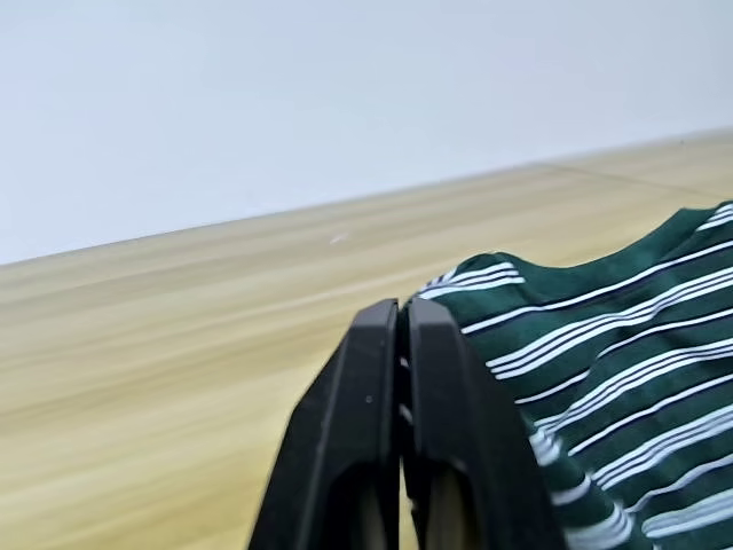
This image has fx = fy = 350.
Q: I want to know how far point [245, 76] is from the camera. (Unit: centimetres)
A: 59.9
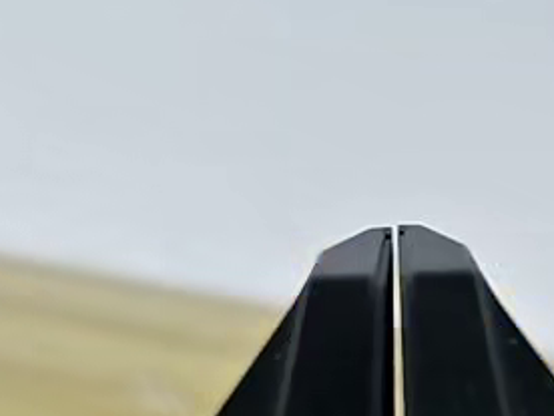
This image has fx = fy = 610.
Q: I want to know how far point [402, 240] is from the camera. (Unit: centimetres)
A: 8.6
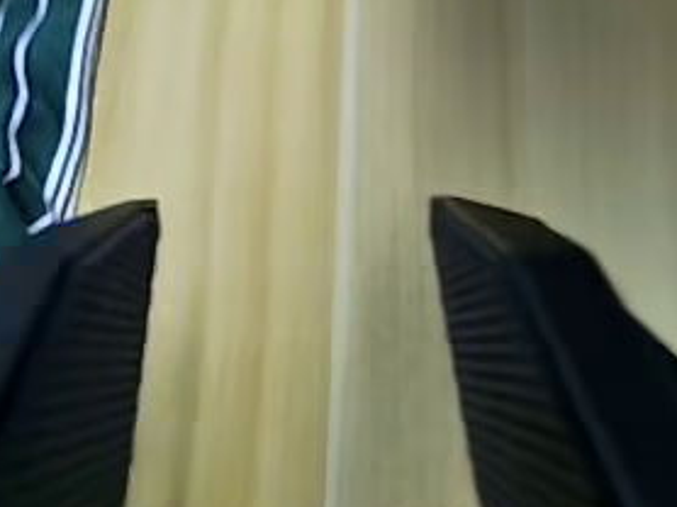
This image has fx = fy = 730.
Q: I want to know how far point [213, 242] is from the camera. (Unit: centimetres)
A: 16.4
